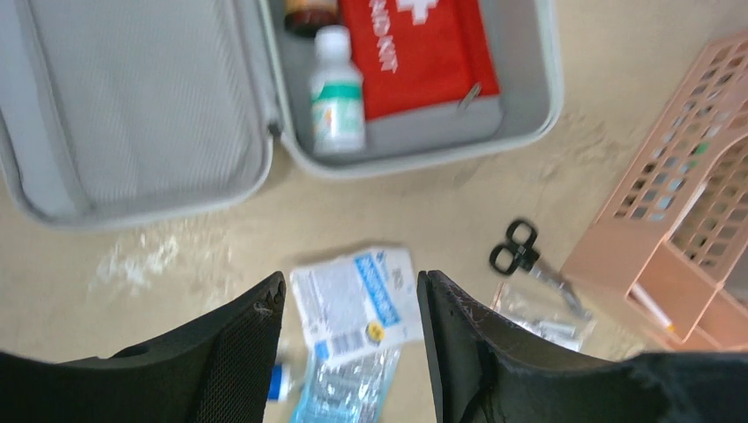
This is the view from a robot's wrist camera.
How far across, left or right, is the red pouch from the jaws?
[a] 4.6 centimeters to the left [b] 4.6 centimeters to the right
b
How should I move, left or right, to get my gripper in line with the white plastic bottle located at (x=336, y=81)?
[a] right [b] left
b
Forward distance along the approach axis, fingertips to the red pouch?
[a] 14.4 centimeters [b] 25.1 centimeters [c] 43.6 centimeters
b
